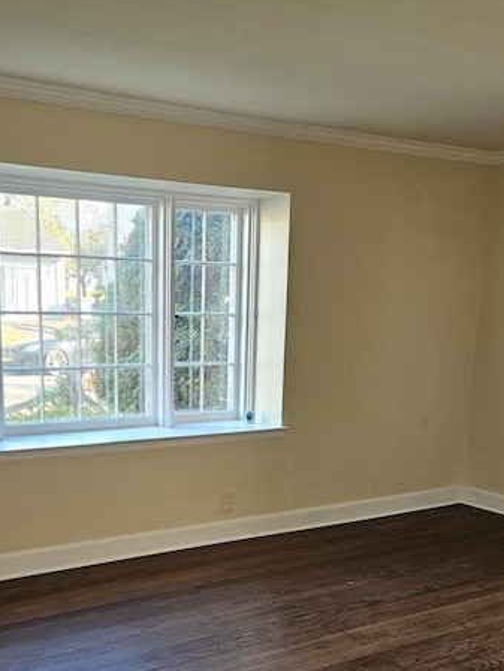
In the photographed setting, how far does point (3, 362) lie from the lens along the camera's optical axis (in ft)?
13.6

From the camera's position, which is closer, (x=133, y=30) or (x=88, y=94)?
(x=133, y=30)

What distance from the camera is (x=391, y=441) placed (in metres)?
5.51

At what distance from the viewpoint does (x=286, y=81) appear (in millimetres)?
3816

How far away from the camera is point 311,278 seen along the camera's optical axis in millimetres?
5016

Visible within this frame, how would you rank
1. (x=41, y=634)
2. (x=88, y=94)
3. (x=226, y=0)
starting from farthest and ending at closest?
(x=88, y=94) → (x=41, y=634) → (x=226, y=0)

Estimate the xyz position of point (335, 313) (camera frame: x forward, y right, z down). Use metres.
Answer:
(5.14, 0.54, -0.13)

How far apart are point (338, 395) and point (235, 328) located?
2.73 ft

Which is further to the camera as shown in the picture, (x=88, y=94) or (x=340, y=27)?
(x=88, y=94)

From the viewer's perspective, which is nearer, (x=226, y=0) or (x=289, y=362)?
(x=226, y=0)

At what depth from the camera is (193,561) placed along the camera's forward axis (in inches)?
171

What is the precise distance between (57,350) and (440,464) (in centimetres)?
304

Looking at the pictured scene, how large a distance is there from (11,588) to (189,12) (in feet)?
9.13

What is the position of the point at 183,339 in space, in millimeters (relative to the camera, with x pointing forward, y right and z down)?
(4822, -429, 39)

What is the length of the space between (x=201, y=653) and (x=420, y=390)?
3032 millimetres

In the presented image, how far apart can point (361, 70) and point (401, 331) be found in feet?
7.33

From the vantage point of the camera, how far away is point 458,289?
5.77m

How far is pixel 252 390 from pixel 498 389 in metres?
1.90

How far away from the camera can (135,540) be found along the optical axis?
14.4ft

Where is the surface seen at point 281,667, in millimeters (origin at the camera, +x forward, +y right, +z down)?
(3057, 127, 1372)

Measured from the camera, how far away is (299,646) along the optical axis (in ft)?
10.7

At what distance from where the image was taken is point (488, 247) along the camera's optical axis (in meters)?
5.84

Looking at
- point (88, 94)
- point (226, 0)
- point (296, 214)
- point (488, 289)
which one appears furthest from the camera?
point (488, 289)
